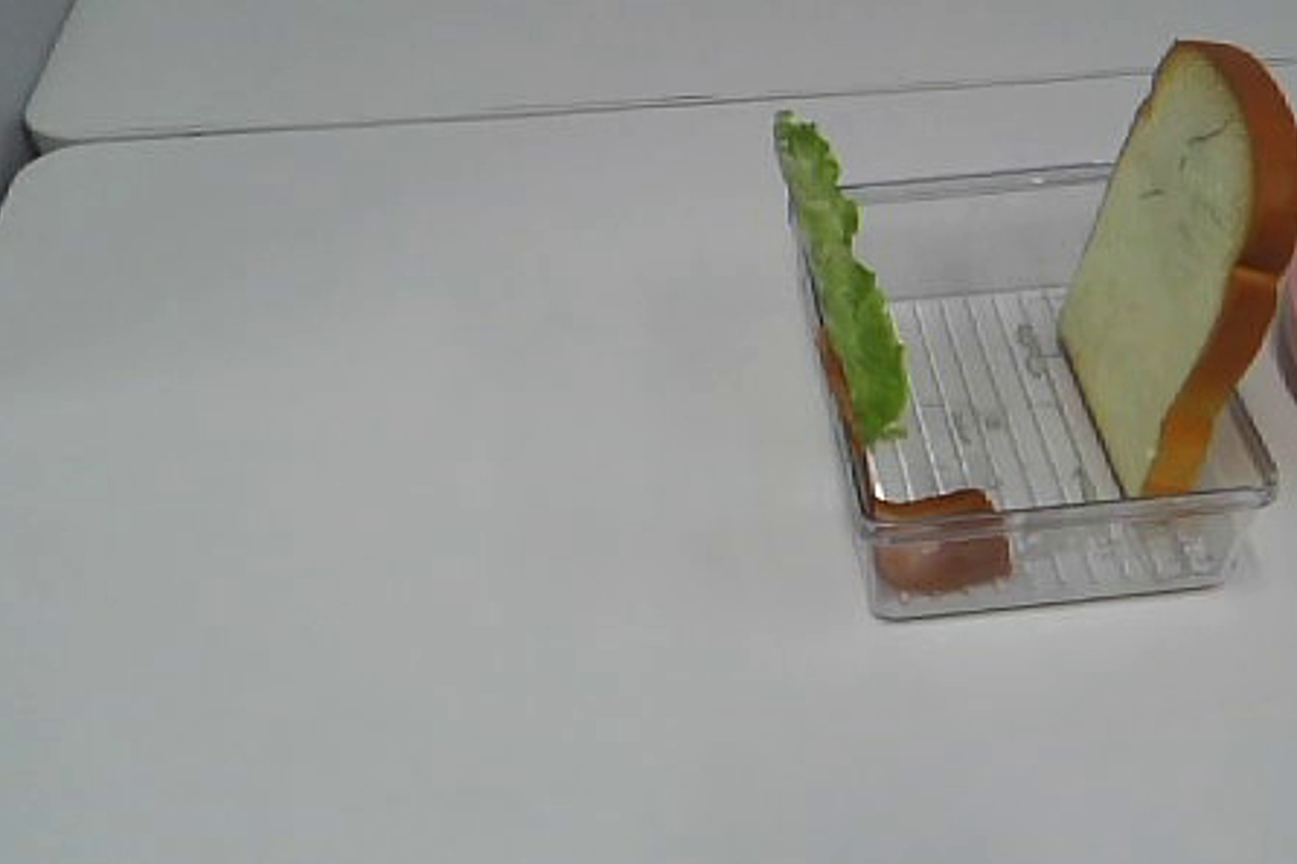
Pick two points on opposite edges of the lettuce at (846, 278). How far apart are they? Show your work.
Physical size: about 11.6 cm
Endpoints: (798, 119), (893, 434)
Size in pixels = sqrt((893 - 798)^2 + (434 - 119)^2) = 329 px
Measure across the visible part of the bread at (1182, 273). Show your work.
Physical size: about 13.8 cm
Endpoints: (1111, 463), (1260, 65)
Size in pixels = sqrt((1260 - 1111)^2 + (463 - 65)^2) = 425 px
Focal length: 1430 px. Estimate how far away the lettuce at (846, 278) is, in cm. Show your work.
Distance = focal length * physical size / size in pixels = 1430 * 11.6 / 329 = 50.4 cm
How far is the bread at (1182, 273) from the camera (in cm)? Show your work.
Distance = focal length * physical size / size in pixels = 1430 * 13.8 / 425 = 46.4 cm
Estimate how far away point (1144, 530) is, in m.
0.459
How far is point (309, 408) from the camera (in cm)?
54.9
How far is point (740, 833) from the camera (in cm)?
42.2
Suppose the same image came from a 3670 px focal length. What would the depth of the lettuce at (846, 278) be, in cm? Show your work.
Distance = focal length * physical size / size in pixels = 3670 * 11.6 / 329 = 129.4 cm
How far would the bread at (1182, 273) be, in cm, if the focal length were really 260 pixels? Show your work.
Distance = focal length * physical size / size in pixels = 260 * 13.8 / 425 = 8.4 cm
